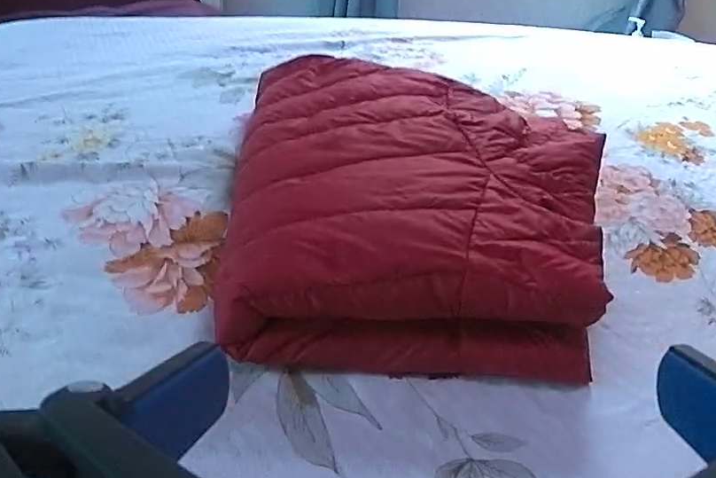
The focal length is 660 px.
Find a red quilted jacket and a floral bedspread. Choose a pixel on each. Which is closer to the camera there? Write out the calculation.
Red quilted jacket: pixel (409, 229), depth ~ 36.2 cm
Floral bedspread: pixel (16, 225), depth ~ 41.7 cm
Comparison: 36.2 < 41.7
Closer: red quilted jacket
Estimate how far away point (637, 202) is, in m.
0.554
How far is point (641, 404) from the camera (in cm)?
35.6
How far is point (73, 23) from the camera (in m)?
0.797
